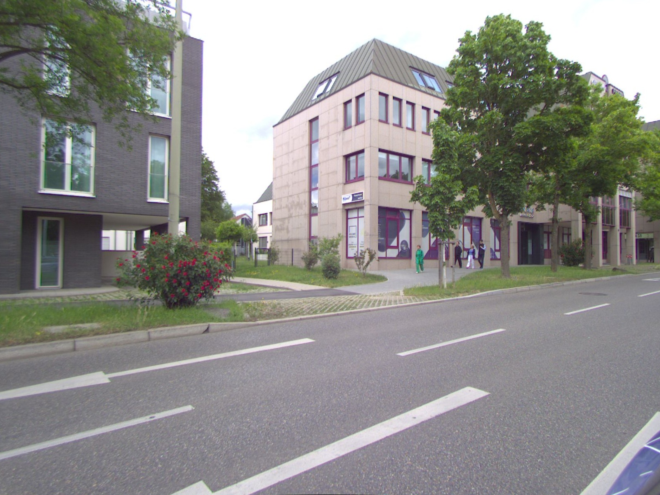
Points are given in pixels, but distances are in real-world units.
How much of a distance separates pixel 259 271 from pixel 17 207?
1201 cm

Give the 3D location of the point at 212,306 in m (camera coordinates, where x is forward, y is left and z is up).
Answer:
(9.02, 2.59, -1.25)

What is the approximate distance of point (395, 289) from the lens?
1547 centimetres

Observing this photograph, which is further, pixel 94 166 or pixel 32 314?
pixel 94 166

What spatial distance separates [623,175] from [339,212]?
57.8 ft

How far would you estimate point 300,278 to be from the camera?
19311mm

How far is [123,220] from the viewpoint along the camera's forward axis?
2029cm

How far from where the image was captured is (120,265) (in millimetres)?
7802

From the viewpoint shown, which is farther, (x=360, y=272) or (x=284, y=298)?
(x=360, y=272)

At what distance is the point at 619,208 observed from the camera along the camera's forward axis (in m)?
36.1

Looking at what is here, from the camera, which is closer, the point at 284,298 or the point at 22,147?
the point at 284,298

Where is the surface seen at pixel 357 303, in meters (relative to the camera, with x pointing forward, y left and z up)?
(10.76, -0.72, -1.41)

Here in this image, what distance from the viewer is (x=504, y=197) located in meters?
17.8

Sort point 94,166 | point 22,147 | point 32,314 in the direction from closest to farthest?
point 32,314 < point 22,147 < point 94,166

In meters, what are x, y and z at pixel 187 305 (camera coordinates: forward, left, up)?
(8.96, 3.12, -1.21)

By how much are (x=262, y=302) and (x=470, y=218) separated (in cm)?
2264

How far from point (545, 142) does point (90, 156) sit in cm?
1946

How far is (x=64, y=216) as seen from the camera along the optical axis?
16.0 metres

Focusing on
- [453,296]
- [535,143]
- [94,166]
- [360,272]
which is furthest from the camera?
[360,272]

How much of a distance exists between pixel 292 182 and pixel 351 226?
24.5 feet

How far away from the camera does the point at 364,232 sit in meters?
24.5

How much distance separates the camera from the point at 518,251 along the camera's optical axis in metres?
32.2

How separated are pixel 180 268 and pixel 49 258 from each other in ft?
36.5
